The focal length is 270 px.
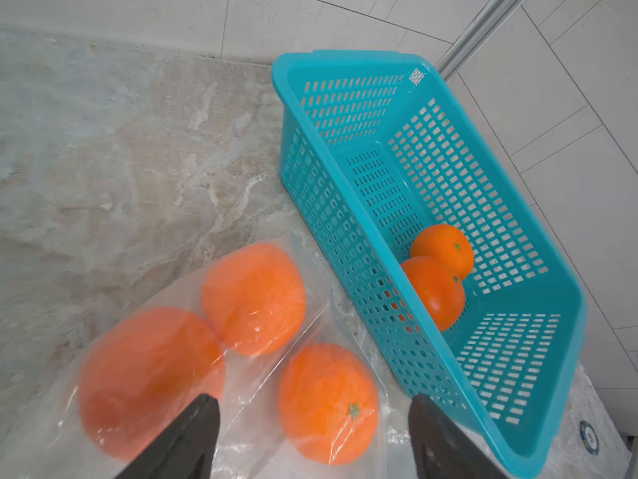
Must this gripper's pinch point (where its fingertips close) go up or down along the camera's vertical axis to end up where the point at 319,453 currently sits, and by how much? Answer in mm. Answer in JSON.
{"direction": "down", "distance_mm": 74}

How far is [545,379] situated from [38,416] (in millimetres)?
379

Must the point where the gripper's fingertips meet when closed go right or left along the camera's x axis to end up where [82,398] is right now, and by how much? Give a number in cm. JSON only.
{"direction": "left", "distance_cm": 11.5}

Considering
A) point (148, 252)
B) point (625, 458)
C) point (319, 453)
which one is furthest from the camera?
point (625, 458)

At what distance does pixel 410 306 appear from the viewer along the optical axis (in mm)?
184

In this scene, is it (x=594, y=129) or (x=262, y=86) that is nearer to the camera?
(x=262, y=86)

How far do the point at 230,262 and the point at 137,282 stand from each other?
8.5 cm

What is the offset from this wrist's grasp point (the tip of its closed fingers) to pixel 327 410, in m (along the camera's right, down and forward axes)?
(0.006, 0.051, 0.077)

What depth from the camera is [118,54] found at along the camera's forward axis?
274 millimetres

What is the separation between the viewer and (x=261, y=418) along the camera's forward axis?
0.683 feet

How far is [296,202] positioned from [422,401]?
23.6 centimetres

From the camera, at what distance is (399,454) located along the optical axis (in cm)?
24.8

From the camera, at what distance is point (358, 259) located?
235 millimetres

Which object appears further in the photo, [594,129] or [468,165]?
[594,129]

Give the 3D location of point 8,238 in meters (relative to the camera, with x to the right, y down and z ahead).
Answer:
(-0.214, -0.001, 0.182)

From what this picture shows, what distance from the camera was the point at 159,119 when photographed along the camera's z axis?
0.267 metres

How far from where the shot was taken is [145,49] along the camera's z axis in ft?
0.974

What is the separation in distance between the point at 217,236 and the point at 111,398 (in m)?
0.143

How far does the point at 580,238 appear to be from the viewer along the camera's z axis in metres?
0.472

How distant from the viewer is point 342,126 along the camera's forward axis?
1.116 ft

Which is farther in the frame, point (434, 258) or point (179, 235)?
point (434, 258)

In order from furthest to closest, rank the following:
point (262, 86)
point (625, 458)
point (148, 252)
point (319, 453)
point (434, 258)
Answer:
point (625, 458) → point (262, 86) → point (434, 258) → point (148, 252) → point (319, 453)

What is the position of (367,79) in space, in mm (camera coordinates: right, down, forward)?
(53, -166, 303)

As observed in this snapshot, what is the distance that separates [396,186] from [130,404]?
0.378m

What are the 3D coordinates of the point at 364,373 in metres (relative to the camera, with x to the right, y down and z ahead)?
(0.033, 0.093, 0.196)

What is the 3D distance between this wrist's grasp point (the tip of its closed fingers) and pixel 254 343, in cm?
8.5

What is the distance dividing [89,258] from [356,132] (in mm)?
320
